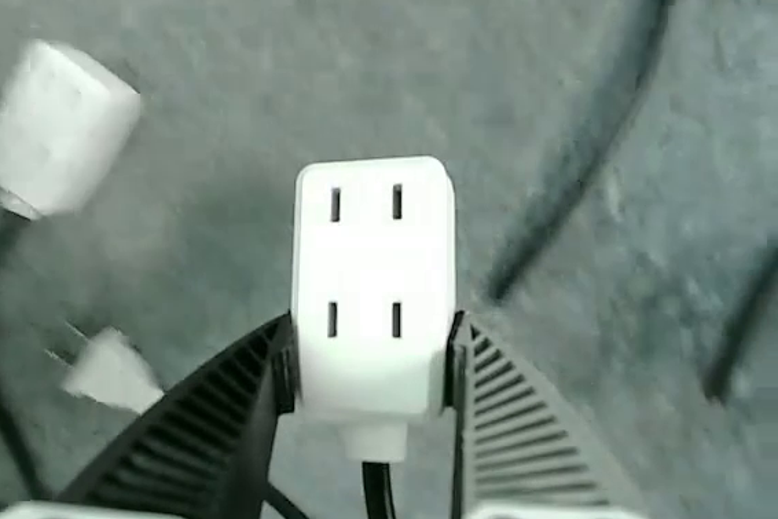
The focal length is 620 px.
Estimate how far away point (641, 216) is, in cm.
17.7
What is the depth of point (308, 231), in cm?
12.7
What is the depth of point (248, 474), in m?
0.098
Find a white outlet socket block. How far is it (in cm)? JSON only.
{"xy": [373, 263], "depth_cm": 12.3}
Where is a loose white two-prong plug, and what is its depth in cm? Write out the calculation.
Location: (106, 373)
Endpoints: (97, 401), (118, 331)
Size in pixels = sqrt((118 - 97)^2 + (401 - 331)^2) = 73 px
Real size: about 2.4 cm
Distance = focal length * real size / size in pixels = 620 * 2.4 / 73 = 20.4 cm
